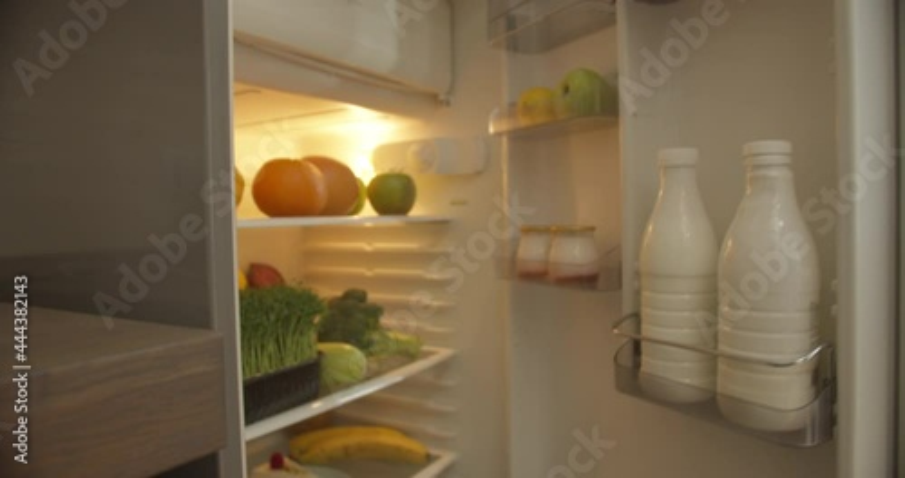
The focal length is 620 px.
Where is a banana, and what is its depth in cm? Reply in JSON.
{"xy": [366, 449], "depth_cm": 99.9}
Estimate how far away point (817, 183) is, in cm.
63.1
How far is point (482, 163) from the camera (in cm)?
98.8
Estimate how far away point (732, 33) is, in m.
0.696
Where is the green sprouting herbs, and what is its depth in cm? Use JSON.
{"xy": [277, 328], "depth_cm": 76.3}
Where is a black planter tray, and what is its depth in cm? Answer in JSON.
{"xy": [281, 390], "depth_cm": 76.2}
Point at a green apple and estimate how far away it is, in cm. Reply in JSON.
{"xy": [585, 95], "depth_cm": 76.1}
